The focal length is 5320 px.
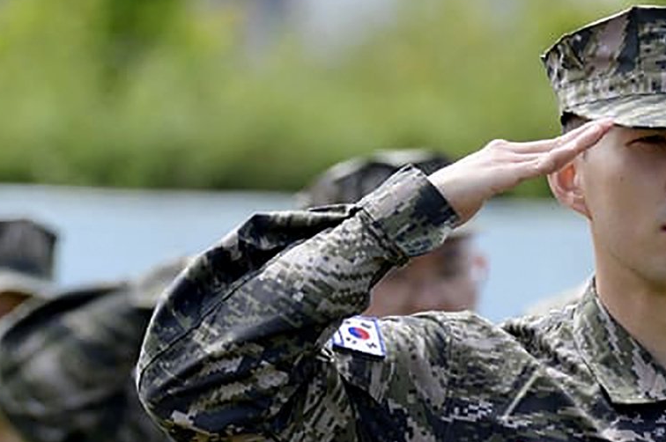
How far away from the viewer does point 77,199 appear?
22.4m

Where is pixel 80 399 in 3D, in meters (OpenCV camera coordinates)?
(-0.65, 0.46, 13.66)

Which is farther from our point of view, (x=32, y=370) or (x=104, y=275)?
(x=104, y=275)

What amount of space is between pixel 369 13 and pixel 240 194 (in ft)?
132

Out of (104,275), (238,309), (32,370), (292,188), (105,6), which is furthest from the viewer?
(105,6)

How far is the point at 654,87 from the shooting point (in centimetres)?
881

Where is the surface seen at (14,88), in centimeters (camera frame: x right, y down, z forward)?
(-178, -74, 2985)

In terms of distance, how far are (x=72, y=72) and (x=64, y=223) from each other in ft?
37.0

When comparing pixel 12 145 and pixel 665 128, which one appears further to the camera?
pixel 12 145

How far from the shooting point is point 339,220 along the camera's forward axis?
8.62 metres

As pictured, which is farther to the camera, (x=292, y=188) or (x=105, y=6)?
(x=105, y=6)

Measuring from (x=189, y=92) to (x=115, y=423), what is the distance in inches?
613

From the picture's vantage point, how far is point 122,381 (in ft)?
45.7

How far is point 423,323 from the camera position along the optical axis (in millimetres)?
8943

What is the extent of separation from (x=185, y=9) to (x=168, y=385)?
29.6 m

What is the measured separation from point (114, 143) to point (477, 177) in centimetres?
1852

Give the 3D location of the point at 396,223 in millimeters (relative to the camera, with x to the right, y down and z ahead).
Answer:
(100, 3, 8368)

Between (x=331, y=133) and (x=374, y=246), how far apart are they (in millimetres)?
18836

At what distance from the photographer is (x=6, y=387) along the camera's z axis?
13.8 metres

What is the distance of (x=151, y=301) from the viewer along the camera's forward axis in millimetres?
13538

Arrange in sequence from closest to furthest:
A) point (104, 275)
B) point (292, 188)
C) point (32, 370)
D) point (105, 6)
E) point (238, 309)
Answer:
point (238, 309) → point (32, 370) → point (104, 275) → point (292, 188) → point (105, 6)

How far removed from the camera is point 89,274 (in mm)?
20842

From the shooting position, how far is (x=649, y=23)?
888 centimetres
